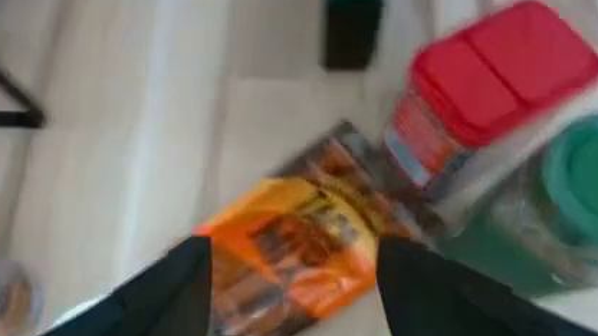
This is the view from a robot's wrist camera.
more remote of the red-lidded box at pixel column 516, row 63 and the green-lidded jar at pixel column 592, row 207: red-lidded box
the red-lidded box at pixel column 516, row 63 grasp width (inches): 1.7
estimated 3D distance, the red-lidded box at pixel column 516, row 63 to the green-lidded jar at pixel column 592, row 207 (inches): 2.8
